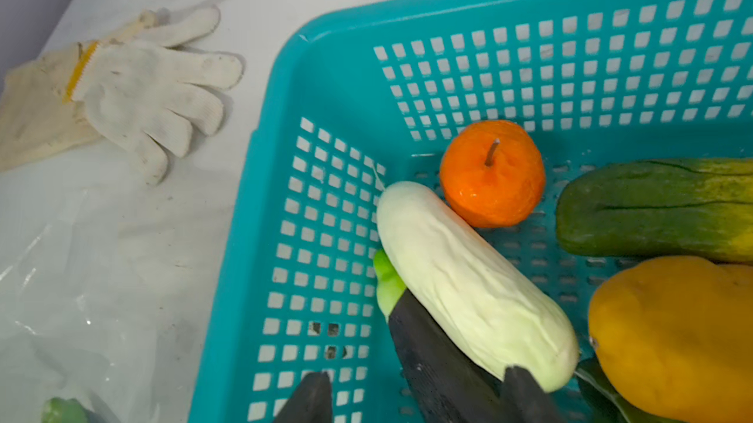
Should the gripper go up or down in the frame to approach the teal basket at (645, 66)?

up

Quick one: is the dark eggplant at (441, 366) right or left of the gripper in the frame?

right

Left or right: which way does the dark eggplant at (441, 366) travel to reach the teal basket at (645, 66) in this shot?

right

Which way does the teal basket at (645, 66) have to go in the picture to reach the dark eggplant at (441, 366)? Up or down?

down

